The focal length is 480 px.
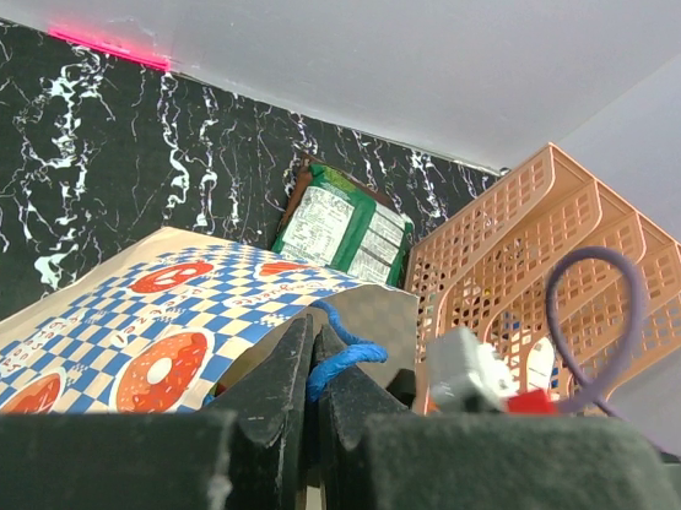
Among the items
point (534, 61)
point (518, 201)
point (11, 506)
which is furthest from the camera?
point (534, 61)

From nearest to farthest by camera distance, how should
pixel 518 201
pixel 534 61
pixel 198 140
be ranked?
1. pixel 518 201
2. pixel 198 140
3. pixel 534 61

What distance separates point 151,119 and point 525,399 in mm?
602

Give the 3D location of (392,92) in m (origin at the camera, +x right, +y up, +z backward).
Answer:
(0.090, 0.284, -0.851)

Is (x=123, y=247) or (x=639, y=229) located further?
(x=639, y=229)

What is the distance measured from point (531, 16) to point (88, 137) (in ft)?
2.23

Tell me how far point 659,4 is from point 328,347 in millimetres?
934

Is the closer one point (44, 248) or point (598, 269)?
point (44, 248)

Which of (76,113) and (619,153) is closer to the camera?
(76,113)

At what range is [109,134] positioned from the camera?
59.4cm

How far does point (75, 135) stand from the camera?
0.57 meters

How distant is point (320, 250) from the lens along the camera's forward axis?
652 mm

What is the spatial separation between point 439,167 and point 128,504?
98.3 cm

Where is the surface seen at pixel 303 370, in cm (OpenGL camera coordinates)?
(-0.8, -2.5, -10.3)

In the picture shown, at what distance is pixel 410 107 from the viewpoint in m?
0.89

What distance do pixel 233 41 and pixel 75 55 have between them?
0.22 metres

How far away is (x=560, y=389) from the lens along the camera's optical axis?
73.6 cm

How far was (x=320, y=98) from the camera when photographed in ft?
2.73

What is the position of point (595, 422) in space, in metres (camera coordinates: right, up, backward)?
(0.018, -0.012, -0.034)

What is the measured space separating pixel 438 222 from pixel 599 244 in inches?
10.84

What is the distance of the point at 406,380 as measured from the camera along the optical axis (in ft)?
0.91

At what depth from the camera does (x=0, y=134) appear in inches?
20.38

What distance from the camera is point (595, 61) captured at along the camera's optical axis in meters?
0.87
